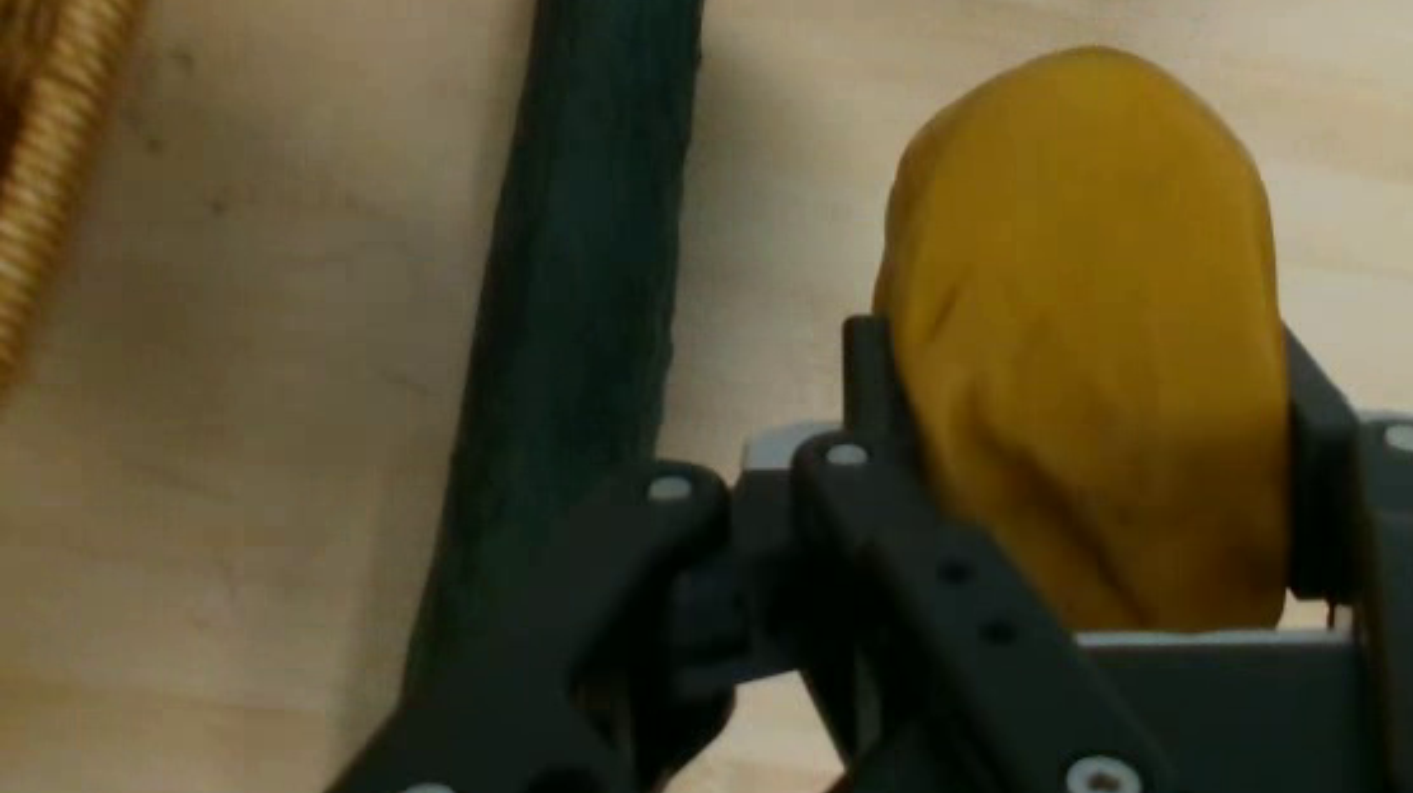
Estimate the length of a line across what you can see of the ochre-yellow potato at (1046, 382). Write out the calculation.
Physical size ≈ 4.2 cm
Edge pixels: (918, 432), (1277, 295)
Size in pixels = sqrt((1277 - 918)^2 + (432 - 295)^2) = 384 px
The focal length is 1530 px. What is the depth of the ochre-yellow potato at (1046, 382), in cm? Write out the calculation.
Distance from the camera = focal length * physical size / size in pixels = 1530 * 4.2 / 384 = 16.7 cm
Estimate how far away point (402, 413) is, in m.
0.312
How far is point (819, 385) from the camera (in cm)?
32.7
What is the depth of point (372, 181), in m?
0.320
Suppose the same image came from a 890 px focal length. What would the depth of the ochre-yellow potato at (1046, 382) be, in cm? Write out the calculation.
Distance from the camera = focal length * physical size / size in pixels = 890 * 4.2 / 384 = 9.7 cm
